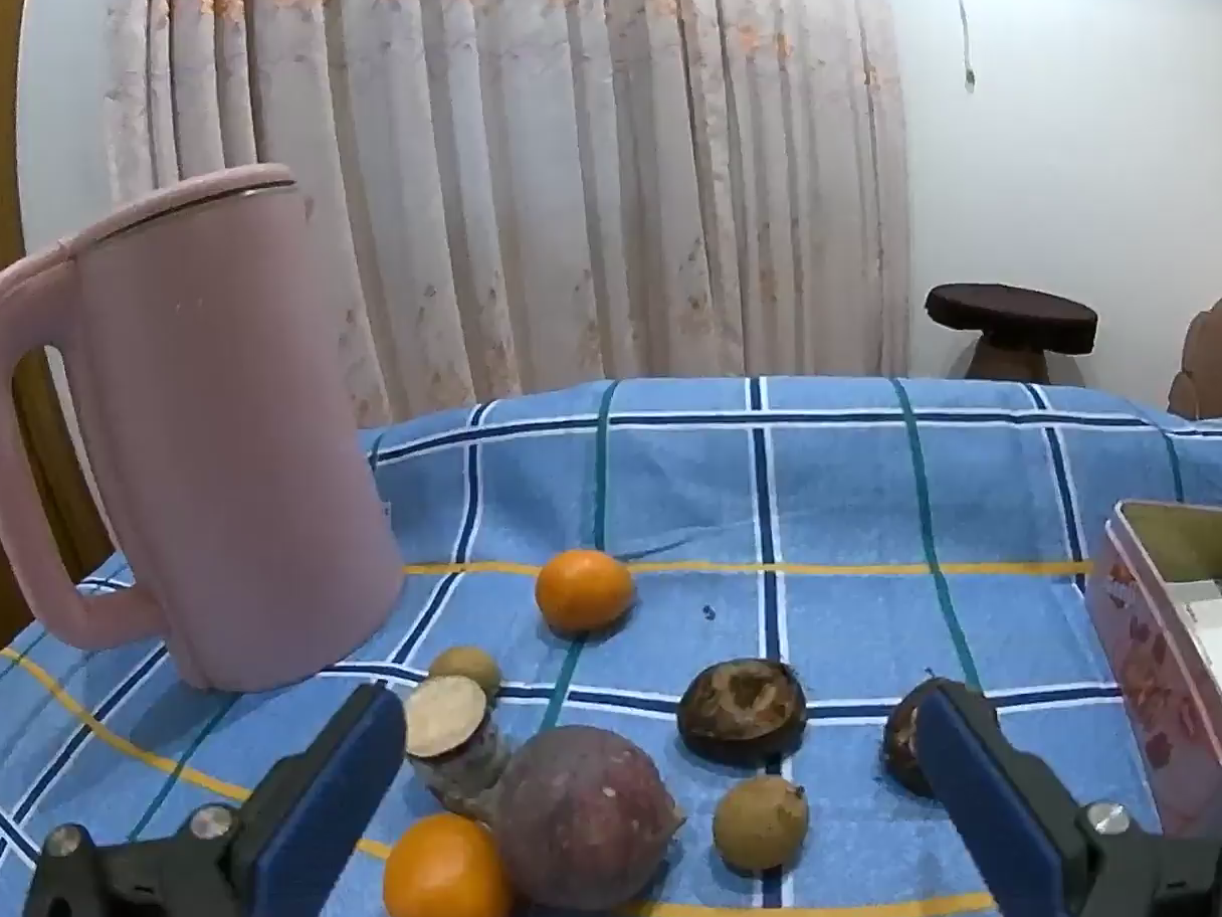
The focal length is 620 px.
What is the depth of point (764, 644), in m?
0.237
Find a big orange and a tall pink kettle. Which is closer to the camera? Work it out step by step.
Big orange: pixel (583, 590), depth ≈ 24.4 cm
Tall pink kettle: pixel (181, 309), depth ≈ 16.3 cm
Compare the depths: 16.3 < 24.4
Answer: tall pink kettle
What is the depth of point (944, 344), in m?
2.290
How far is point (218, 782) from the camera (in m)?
0.175
